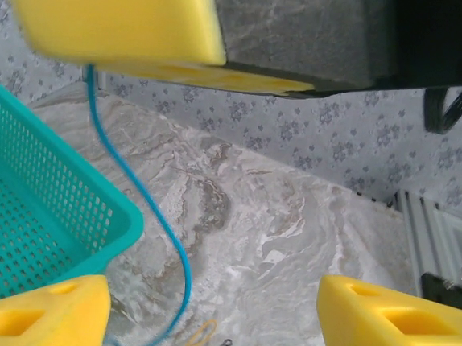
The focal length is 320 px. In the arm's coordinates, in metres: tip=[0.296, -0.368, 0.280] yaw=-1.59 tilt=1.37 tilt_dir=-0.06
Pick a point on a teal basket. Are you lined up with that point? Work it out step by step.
Teal basket: pixel (37, 220)
Going straight down, the gripper lands at: (212, 293)
Gap right in the picture ≈ -0.180 m
Gap up in the picture ≈ 0.227 m
Picture right, in the arm's axes = (cos(yaw), sin(yaw)) = (cos(-1.59), sin(-1.59)) = (-0.019, -1.000)
Picture up, in the arm's axes = (-sin(yaw), cos(yaw)) = (1.000, -0.019)
Move = gap right × picture right + gap up × picture up = -0.180 × (-0.019, -1.000) + 0.227 × (1.000, -0.019) = (0.230, 0.176) m
Target = tip + move = (0.296, -0.368) + (0.230, 0.176) = (0.526, -0.192) m
Length of the move = √(0.230² + 0.176²) = 0.290 m
Lined up (within 0.02 m)? 0.290 ≥ 0.02, so no
